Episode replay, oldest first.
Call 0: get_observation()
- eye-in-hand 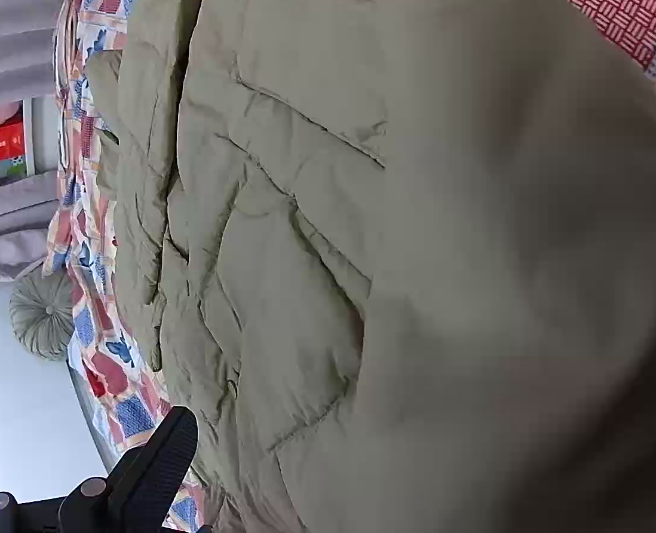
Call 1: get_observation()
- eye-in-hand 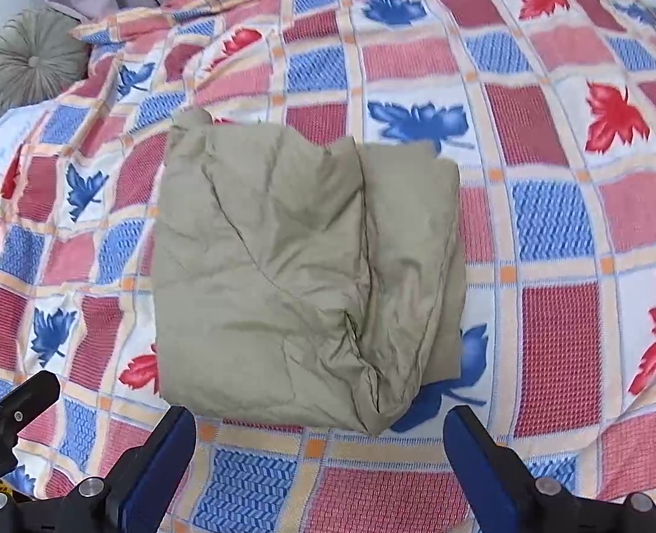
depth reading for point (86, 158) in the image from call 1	61.0 cm
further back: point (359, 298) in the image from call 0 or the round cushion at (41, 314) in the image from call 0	The round cushion at (41, 314) in the image from call 0
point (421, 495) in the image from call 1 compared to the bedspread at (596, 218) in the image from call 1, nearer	Point (421, 495) in the image from call 1
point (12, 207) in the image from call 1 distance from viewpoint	54.2 cm
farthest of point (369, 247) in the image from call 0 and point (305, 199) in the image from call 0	Point (305, 199) in the image from call 0
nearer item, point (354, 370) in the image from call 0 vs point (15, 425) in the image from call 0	Point (354, 370) in the image from call 0
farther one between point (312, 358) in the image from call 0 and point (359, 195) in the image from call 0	Point (312, 358) in the image from call 0
